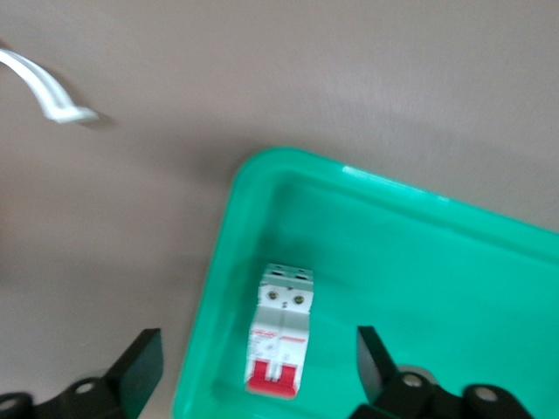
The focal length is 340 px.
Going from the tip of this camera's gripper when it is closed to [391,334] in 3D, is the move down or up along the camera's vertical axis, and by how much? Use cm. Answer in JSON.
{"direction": "down", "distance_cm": 4.2}

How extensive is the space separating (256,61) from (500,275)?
24.1 centimetres

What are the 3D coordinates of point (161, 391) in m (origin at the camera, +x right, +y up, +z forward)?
(-0.113, -0.170, 0.315)

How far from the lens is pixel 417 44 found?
0.733ft

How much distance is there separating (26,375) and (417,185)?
39.8cm

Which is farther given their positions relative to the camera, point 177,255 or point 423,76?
point 177,255

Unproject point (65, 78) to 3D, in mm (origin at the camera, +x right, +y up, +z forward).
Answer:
(-162, 99, 252)

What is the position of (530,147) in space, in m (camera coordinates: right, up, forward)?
(0.173, 0.044, 0.233)

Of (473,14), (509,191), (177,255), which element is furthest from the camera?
(177,255)

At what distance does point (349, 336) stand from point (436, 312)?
0.072 metres

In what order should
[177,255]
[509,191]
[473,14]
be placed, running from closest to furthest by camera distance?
[473,14] → [509,191] → [177,255]

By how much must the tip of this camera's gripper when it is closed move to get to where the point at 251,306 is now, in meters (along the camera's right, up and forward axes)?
(-0.014, -0.020, 0.116)

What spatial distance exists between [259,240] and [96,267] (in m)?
0.146

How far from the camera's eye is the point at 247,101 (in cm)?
24.3

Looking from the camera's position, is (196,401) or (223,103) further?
(196,401)

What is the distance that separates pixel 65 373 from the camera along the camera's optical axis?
0.320 metres

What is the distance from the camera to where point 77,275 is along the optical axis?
0.292 metres

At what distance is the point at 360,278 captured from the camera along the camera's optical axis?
267 mm

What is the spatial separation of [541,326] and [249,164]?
258 mm

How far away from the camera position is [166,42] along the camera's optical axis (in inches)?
9.39

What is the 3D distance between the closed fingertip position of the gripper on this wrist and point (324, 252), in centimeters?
11.3

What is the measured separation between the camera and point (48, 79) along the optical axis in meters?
0.248

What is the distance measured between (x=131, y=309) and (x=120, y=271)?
1.41 inches

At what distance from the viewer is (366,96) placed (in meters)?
0.235

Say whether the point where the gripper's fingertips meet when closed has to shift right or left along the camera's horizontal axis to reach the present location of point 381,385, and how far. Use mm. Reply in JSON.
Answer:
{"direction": "right", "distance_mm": 44}

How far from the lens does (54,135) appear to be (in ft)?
0.864

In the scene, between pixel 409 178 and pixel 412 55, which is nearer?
pixel 412 55
